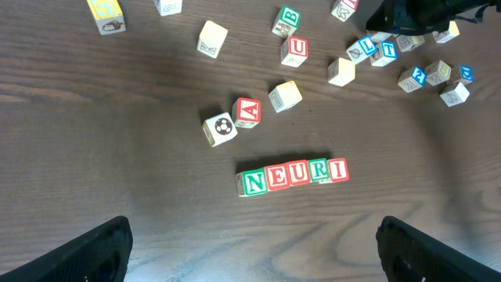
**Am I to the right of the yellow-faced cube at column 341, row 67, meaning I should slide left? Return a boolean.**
False

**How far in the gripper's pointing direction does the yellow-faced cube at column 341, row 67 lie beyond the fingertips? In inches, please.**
12.8in

